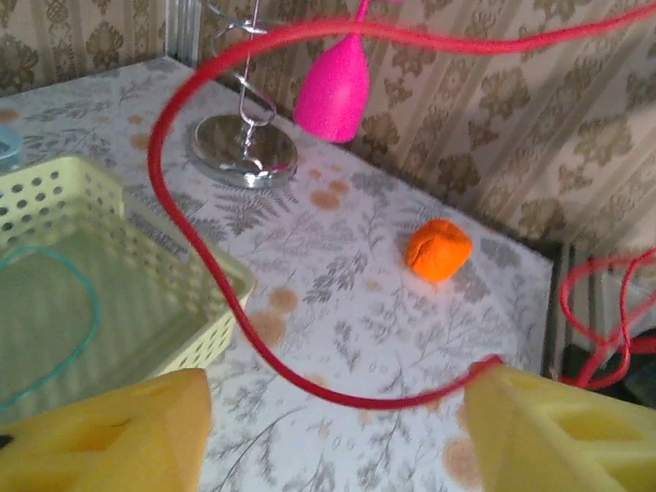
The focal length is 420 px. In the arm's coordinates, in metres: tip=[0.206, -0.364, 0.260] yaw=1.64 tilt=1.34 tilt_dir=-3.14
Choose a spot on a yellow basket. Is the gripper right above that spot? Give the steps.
Yellow basket: at (167, 320)
Spot straight below the gripper: below the picture
Error right in the picture ~ -0.084 m
Error up in the picture ~ 0.178 m
Picture right, in the arm's axes = (cos(yaw), sin(yaw)) = (cos(1.64), sin(1.64)) = (-0.069, 0.998)
Picture up, in the arm's axes = (-sin(yaw), cos(yaw)) = (-0.998, -0.069)
Move = error right * picture right + error up * picture up = -0.084 * (-0.069, 0.998) + 0.178 * (-0.998, -0.069) = (-0.172, -0.096) m
Target = tip + move = (0.206, -0.364) + (-0.172, -0.096) = (0.034, -0.460) m
Distance to move = sqrt((-0.172)**2 + (-0.096)**2) = 0.197 m
Lined up (within 0.02 m)? 0.197 >= 0.02, so no
